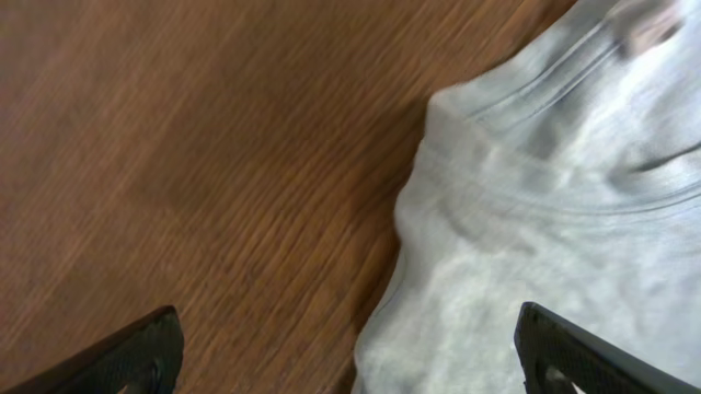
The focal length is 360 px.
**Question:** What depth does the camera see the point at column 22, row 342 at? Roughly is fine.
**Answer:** About 14 centimeters

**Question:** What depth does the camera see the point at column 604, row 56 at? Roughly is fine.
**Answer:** About 12 centimeters

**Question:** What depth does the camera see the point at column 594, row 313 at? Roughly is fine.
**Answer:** About 12 centimeters

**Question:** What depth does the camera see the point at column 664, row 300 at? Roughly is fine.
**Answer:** About 12 centimeters

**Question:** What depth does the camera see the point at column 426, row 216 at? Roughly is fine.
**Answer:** About 12 centimeters

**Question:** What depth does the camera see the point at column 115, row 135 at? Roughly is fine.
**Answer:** About 14 centimeters

